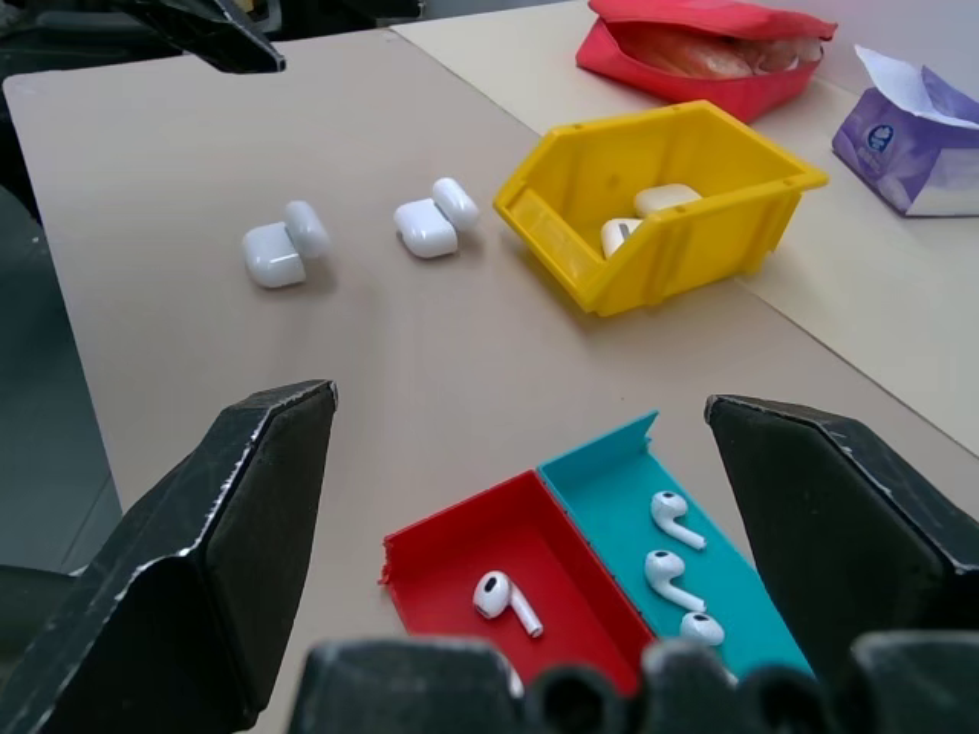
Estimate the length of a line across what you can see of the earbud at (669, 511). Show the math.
Physical size ~ 2.4 cm
Opposite edges: (660, 492), (686, 543)
Size in the image = sqrt((686 - 660)**2 + (543 - 492)**2) = 57 px
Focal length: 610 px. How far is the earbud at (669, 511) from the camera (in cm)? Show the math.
Depth = focal length * physical size / size in the image = 610 * 2.4 / 57 = 25.7 cm
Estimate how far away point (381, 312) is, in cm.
36.5
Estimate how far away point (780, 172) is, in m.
0.394
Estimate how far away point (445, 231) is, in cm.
39.8
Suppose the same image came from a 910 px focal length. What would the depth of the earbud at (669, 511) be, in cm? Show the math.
Depth = focal length * physical size / size in the image = 910 * 2.4 / 57 = 38.3 cm
